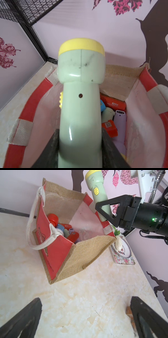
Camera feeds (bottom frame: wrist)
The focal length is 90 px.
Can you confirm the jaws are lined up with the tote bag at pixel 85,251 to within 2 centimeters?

No

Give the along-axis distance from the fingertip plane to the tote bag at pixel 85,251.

19.0 centimeters

